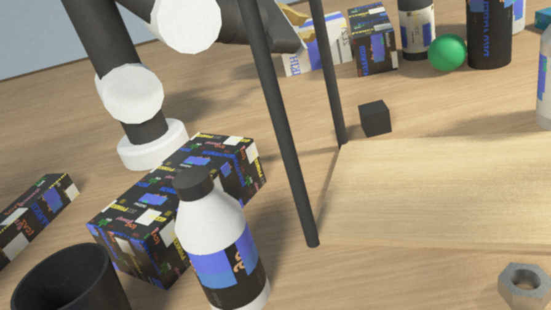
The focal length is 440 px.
What's the camera's distance to the ball at (447, 51)?

It's about 65.5 cm away.

Distance of the nut at (526, 278) from the lens?

About 34.0 cm from the camera.

Find the depth of the bottle at (218, 243).

33.9 cm.

closer one? the box at (156, 202) / the spot at (224, 23)

It's the box at (156, 202).

Which one is deeper in the image, the spot at (340, 253) or the spot at (207, 247)?

Farther: the spot at (340, 253)

